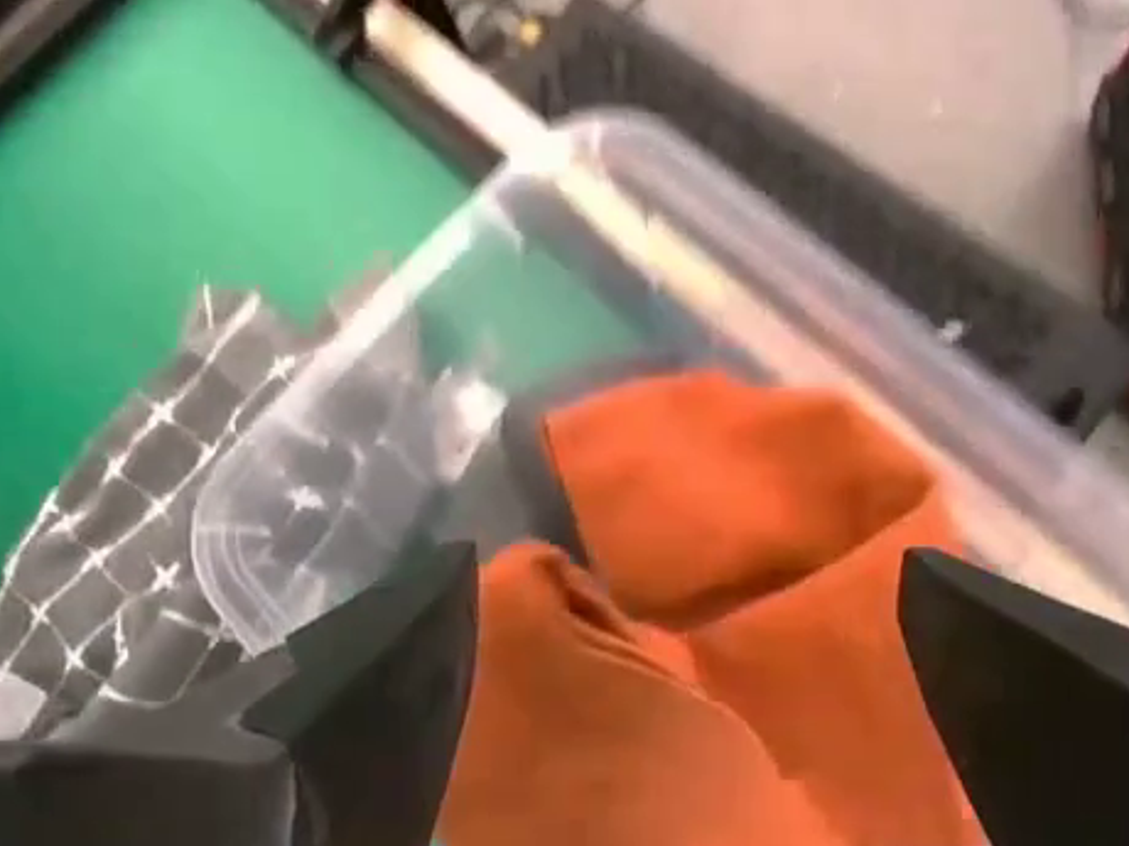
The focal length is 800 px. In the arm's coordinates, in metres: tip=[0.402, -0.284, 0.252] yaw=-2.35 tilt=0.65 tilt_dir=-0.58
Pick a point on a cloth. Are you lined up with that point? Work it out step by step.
Cloth: at (698, 741)
Spot straight below the gripper: (714, 621)
Offset right in the image ≈ -0.004 m
Offset up in the image ≈ -0.030 m
Image right, in the arm's axes = (cos(yaw), sin(yaw)) = (cos(-2.35), sin(-2.35)) = (-0.703, -0.711)
Image up, in the arm's axes = (-sin(yaw), cos(yaw)) = (0.711, -0.703)
Move = offset right × image right + offset up × image up = -0.004 × (-0.703, -0.711) + (-0.030) × (0.711, -0.703) = (-0.019, 0.024) m
Goal = tip + move = (0.402, -0.284) + (-0.019, 0.024) = (0.383, -0.260) m
Length of the move = √((-0.019)² + 0.024²) = 0.031 m
Lined up (within 0.02 m)? 0.031 ≥ 0.02, so no
